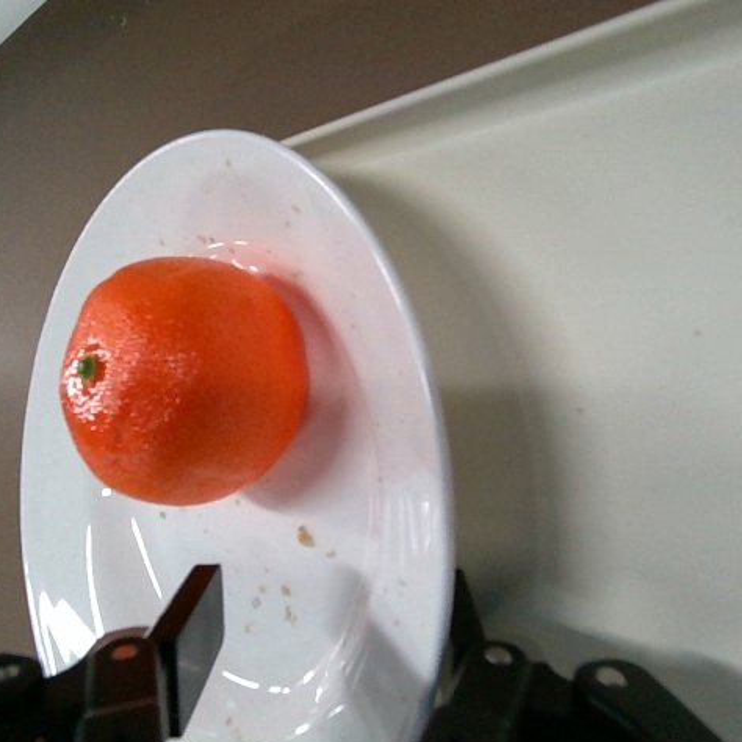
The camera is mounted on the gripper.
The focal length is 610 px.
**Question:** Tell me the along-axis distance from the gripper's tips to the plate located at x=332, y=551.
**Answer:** 2.1 cm

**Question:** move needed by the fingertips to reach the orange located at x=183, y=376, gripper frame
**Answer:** left: 3.7 cm, then up: 6.1 cm, then back: 0.1 cm

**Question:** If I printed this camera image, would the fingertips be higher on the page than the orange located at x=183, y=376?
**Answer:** no

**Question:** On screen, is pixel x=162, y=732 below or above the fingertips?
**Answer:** below

